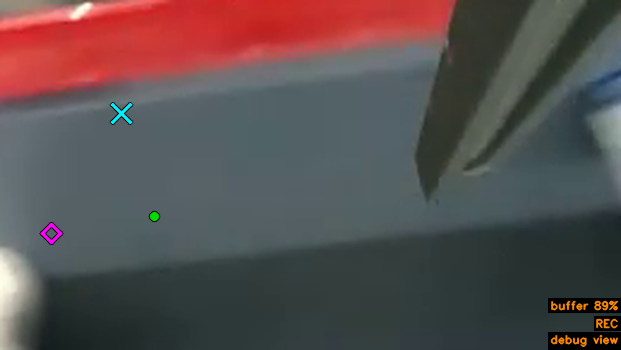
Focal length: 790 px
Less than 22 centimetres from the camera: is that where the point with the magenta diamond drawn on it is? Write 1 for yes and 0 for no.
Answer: 0
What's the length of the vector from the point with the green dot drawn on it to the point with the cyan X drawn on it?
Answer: 8.1 centimetres
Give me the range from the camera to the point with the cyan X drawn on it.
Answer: 34.6 centimetres
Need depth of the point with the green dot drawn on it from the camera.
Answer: 41.1 centimetres
